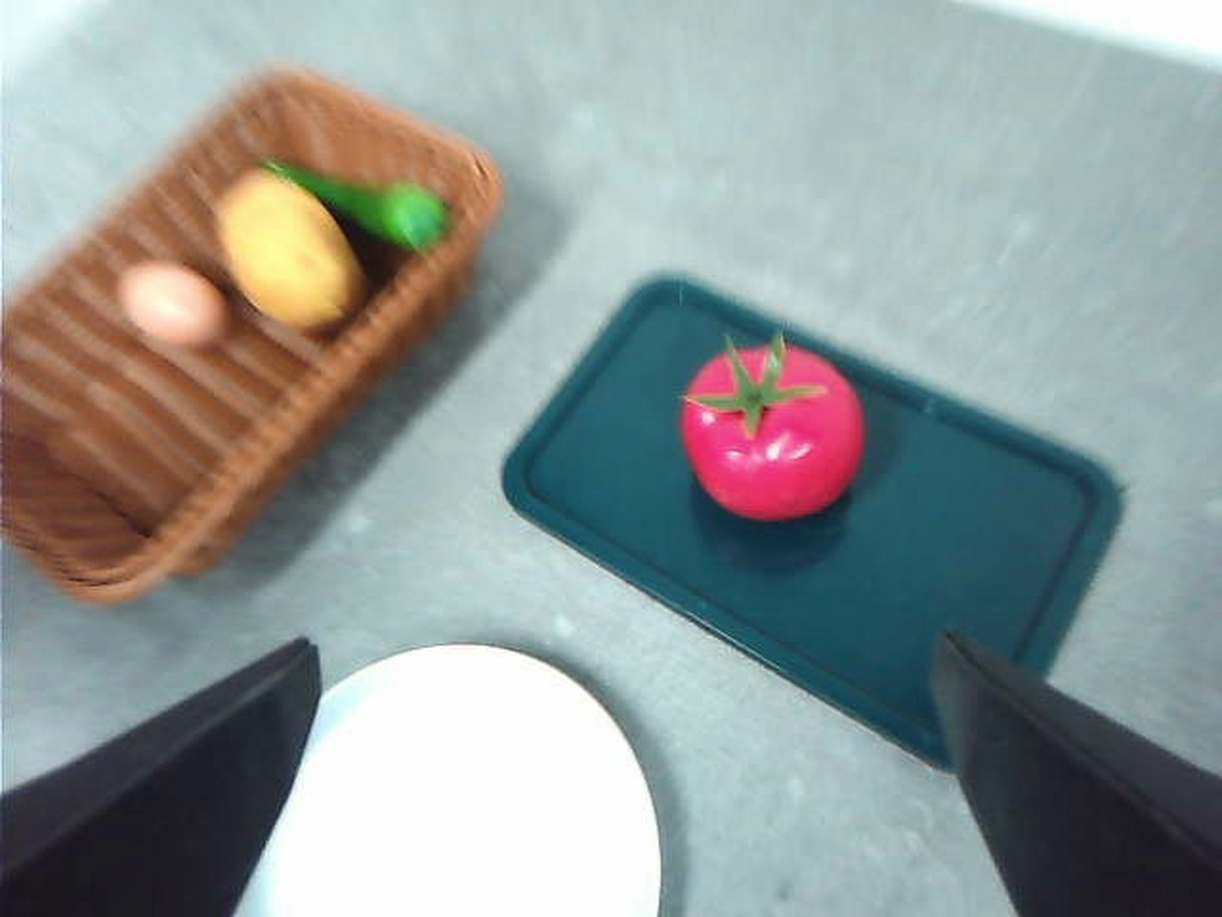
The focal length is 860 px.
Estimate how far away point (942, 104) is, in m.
0.524
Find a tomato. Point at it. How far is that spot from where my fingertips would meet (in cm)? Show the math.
Where the fingertips would meet: pixel (632, 662), depth ≈ 12.3 cm
Tomato: pixel (770, 432), depth ≈ 36.2 cm
Ahead = object depth − fingertip depth = 36.2 − 12.3 = 23.9 cm
Right of the fingertips ≈ 6.0 cm
Down from the fingertips ≈ -3.9 cm
Distance = √(ahead² + right² + down²) = √(23.9² + 6.0² + (-3.9)²) = 24.9 cm
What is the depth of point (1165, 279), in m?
0.451
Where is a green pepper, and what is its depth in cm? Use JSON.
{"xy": [394, 211], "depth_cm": 43.6}
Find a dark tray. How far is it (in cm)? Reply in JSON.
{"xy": [917, 575], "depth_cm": 39.4}
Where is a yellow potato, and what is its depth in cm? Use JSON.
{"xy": [287, 247], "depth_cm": 44.5}
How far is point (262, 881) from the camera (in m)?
0.371
